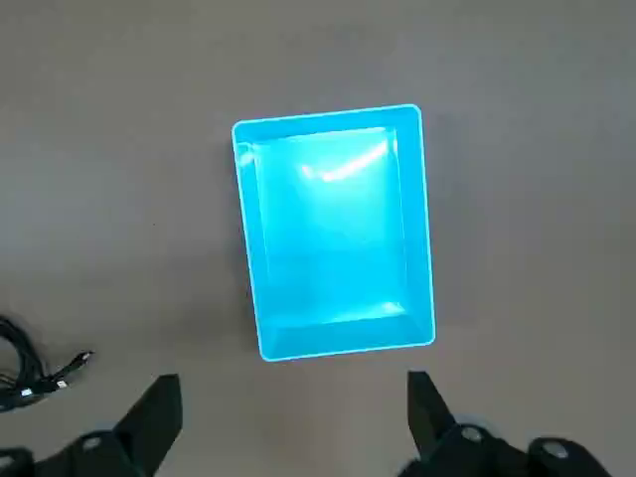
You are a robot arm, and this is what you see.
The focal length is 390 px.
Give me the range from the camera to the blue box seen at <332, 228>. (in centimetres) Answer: 60.2 cm
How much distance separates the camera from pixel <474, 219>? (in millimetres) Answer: 604 mm
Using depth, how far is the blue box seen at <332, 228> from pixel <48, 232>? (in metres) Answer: 0.444 m
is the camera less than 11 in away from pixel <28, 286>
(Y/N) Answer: N
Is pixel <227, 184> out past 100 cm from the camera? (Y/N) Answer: N
